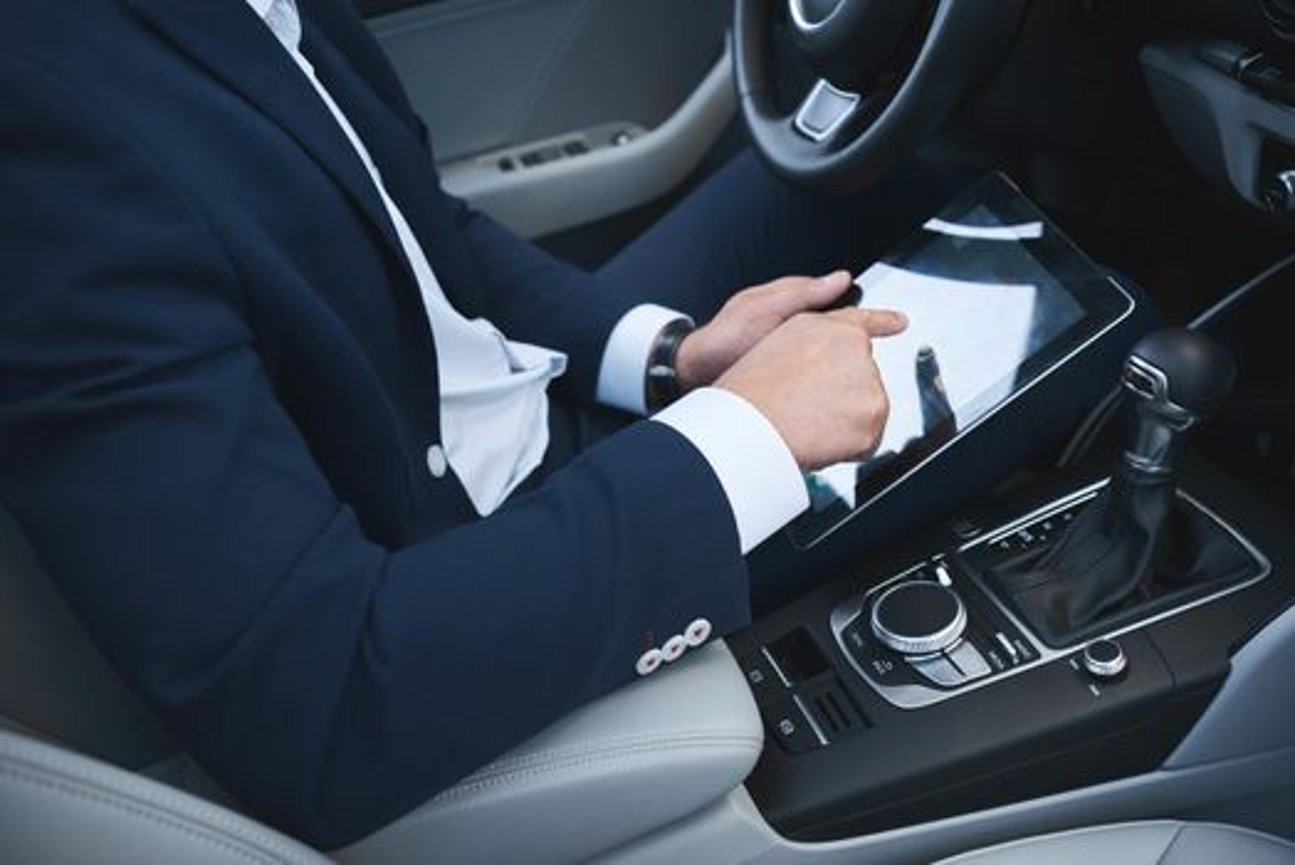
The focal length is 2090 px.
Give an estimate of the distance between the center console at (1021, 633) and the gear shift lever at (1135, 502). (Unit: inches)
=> ~3.9 inches
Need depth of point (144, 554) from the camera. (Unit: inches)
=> ~36.4 inches
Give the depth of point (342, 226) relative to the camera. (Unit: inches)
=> ~41.8 inches
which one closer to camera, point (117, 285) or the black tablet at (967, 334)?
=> point (117, 285)
